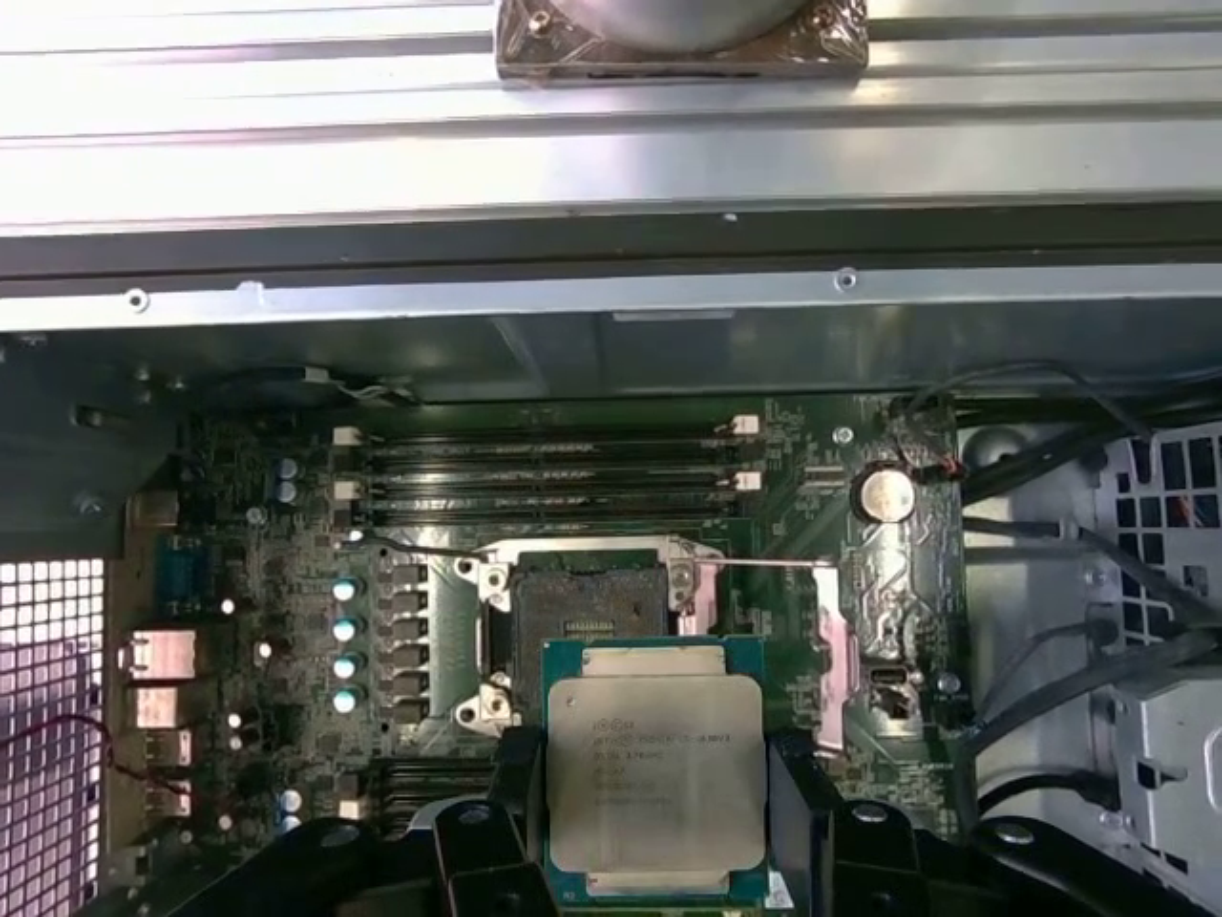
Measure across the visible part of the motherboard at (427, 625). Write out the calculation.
Physical span ≈ 30.7 cm
Edges: (120, 636), (964, 607)
Span in pixels = √((964 − 120)² + (636 − 607)²) = 844 px
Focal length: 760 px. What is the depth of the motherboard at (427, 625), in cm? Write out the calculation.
Distance = focal length × physical span / span in pixels = 760 × 30.7 / 844 = 27.6 cm
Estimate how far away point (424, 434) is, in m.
0.293
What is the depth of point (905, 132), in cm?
32.3
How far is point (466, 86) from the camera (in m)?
0.327
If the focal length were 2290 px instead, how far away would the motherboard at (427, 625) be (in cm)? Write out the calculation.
Distance = focal length × physical span / span in pixels = 2290 × 30.7 / 844 = 83.3 cm
